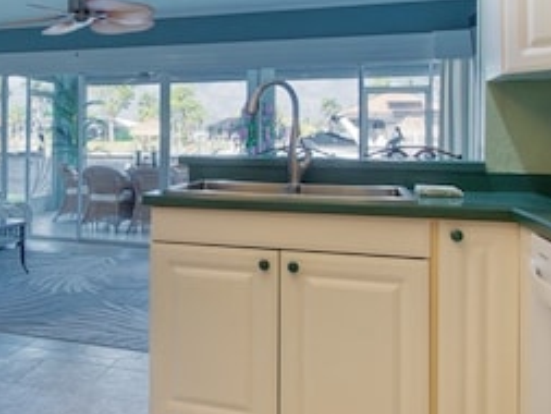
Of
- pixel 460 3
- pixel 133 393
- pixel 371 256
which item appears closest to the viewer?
pixel 371 256

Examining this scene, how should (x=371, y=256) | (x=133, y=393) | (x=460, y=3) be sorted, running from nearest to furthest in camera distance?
(x=371, y=256)
(x=133, y=393)
(x=460, y=3)

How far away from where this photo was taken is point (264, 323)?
2.16m

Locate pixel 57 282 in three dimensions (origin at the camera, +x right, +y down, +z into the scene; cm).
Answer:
(-164, 58, 462)

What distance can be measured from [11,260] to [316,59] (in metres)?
3.31

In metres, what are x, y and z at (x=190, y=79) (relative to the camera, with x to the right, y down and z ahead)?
(-0.89, -1.33, 6.50)

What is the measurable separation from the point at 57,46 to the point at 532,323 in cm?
572

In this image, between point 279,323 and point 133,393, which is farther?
point 133,393

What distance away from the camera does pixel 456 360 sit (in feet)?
6.98

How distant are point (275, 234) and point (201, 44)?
444cm

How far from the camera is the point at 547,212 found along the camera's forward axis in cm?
197

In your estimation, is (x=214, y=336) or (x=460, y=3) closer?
(x=214, y=336)

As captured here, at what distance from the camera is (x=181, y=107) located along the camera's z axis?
6551 mm

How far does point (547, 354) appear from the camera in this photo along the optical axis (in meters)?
1.71

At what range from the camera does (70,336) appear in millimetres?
3404

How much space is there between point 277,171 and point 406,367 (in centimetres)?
94

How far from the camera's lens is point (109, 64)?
6.24 meters

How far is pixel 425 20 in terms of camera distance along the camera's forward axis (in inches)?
231

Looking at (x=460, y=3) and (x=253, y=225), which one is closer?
(x=253, y=225)

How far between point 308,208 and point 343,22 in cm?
426

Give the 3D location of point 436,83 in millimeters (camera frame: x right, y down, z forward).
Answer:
(1372, -1133, 6100)

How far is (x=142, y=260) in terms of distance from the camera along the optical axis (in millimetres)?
5617

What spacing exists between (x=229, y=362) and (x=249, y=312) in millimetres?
187
